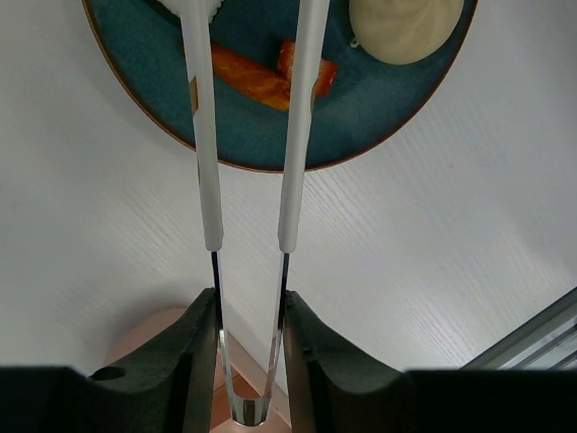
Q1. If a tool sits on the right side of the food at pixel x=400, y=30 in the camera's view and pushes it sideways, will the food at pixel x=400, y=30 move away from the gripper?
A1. no

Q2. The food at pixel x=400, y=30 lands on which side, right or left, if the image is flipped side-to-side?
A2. left

